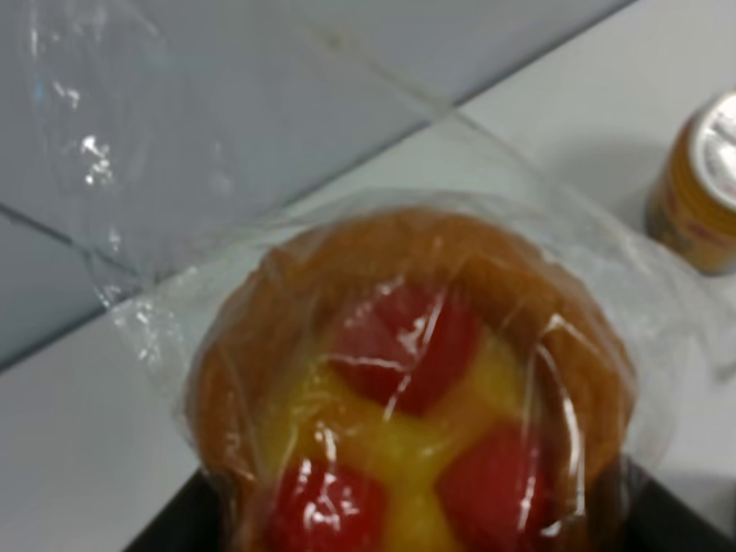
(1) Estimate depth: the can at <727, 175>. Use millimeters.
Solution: Close to 297mm.
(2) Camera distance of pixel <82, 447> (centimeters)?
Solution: Looks like 39.3cm.
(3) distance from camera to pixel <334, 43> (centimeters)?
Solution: About 33.8cm from the camera.
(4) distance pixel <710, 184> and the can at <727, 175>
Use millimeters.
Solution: I'd say 7mm.
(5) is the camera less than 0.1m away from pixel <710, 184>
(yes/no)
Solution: No
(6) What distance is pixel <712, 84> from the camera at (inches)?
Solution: It's about 15.8in away.
